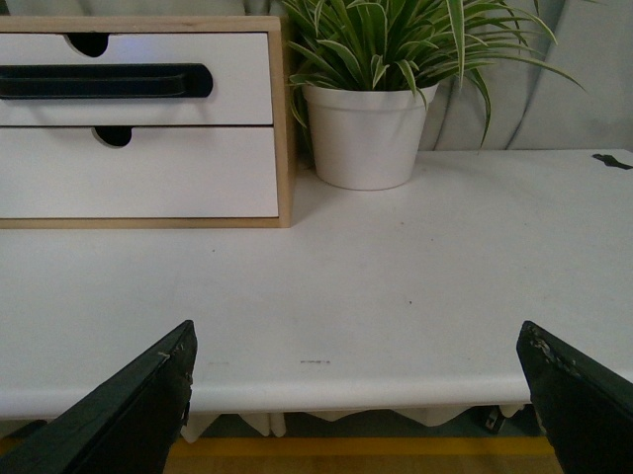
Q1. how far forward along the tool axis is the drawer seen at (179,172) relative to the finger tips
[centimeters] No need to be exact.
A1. 31 cm

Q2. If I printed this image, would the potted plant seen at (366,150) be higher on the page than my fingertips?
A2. yes

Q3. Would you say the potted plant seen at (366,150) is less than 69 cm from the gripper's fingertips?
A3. yes

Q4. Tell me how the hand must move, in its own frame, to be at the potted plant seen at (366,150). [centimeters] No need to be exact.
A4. 5 cm to the right; 8 cm down; 41 cm forward

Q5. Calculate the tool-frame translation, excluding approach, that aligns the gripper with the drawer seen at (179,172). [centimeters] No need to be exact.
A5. 15 cm to the left; 7 cm down

